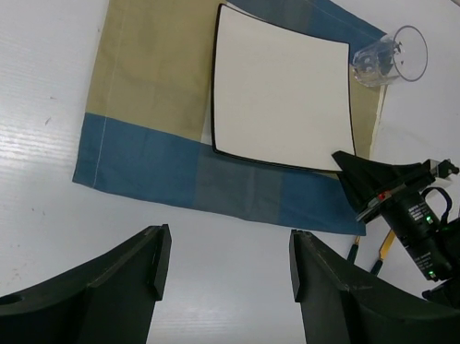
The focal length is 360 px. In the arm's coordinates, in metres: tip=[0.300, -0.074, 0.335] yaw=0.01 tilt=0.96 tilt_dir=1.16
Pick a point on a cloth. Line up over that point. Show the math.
Cloth: at (146, 150)
Spot straight below the gripper: (100, 200)
Error right in the picture ≈ 0.053 m
Error up in the picture ≈ 0.059 m
Picture right, in the arm's axes = (cos(yaw), sin(yaw)) = (cos(0.01), sin(0.01)) = (1.000, 0.010)
Picture up, in the arm's axes = (-sin(yaw), cos(yaw)) = (-0.010, 1.000)
Move = error right * picture right + error up * picture up = 0.053 * (1.000, 0.010) + 0.059 * (-0.010, 1.000) = (0.052, 0.060) m
New position = tip + move = (0.300, -0.074) + (0.052, 0.060) = (0.352, -0.014) m
Distance to move = sqrt(0.052^2 + 0.060^2) = 0.079 m
Lined up already (within 0.02 m)? 0.079 >= 0.02, so no
